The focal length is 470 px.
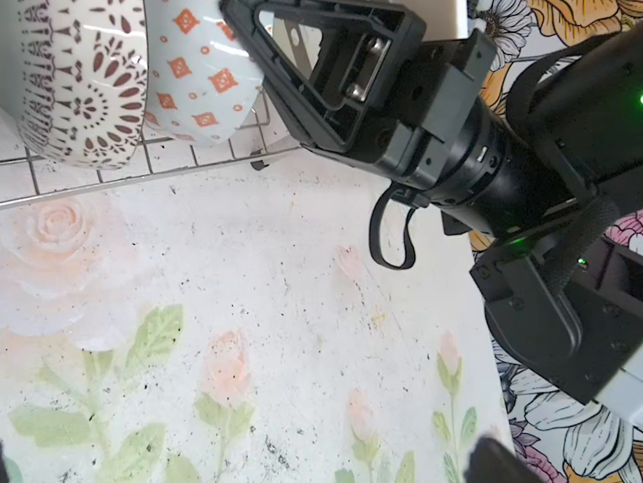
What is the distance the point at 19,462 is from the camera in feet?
0.750

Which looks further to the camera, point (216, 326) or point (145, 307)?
point (216, 326)

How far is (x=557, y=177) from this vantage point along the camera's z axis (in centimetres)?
27.2

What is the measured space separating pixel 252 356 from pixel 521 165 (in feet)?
0.719

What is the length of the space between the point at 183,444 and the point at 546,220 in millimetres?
249

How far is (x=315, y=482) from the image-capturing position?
15.48 inches

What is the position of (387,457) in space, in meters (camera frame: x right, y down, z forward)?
(0.055, 0.185, 0.471)

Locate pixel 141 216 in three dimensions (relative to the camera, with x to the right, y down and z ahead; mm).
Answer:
(-124, -16, 304)

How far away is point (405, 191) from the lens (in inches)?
10.37

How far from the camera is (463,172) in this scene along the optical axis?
24.7 centimetres

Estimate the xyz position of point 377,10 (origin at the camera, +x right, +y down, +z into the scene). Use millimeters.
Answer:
(23, -96, 208)

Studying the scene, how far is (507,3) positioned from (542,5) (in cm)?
4.7

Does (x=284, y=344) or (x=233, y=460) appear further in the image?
(x=284, y=344)

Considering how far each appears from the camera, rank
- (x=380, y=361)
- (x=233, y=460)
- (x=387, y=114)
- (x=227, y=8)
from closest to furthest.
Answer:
(x=227, y=8)
(x=387, y=114)
(x=233, y=460)
(x=380, y=361)

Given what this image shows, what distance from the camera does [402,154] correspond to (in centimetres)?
20.2

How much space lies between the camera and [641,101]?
0.219 m

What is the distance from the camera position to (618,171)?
23.7cm

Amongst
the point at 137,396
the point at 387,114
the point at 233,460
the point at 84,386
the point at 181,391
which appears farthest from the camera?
the point at 233,460

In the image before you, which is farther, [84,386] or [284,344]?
[284,344]

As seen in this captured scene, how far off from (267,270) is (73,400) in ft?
0.577

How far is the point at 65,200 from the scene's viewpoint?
0.264 meters

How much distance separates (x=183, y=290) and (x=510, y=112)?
0.225 meters

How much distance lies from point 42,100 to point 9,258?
12.2 centimetres
